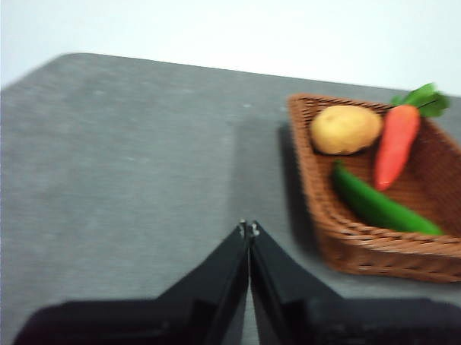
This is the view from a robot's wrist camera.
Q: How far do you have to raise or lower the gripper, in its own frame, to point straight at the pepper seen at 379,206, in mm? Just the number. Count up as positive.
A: -75
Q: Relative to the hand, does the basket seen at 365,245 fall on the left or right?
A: right
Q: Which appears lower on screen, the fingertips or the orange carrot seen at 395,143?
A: the fingertips
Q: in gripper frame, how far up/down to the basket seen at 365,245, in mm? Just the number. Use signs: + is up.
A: -63
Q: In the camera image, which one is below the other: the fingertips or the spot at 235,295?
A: the spot at 235,295
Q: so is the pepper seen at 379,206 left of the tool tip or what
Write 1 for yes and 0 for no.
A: 0
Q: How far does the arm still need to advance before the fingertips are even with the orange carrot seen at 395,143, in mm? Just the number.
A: 278
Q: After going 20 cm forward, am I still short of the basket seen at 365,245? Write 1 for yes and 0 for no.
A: 0
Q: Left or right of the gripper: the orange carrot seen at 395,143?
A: right
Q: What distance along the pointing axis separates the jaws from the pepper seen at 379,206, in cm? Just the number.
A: 16.5
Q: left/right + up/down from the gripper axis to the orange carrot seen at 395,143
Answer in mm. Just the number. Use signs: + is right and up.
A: [174, -50]
